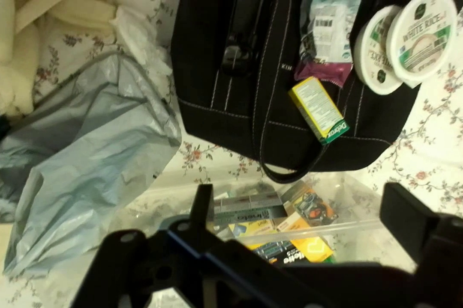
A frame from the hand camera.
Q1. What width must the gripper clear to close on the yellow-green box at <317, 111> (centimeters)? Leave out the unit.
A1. 5

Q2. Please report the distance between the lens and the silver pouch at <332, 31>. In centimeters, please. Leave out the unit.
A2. 45

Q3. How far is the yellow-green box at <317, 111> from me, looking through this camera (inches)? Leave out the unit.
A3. 19

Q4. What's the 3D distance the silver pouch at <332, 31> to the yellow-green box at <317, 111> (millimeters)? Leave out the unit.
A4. 117

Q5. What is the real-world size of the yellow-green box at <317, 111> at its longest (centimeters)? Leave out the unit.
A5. 11

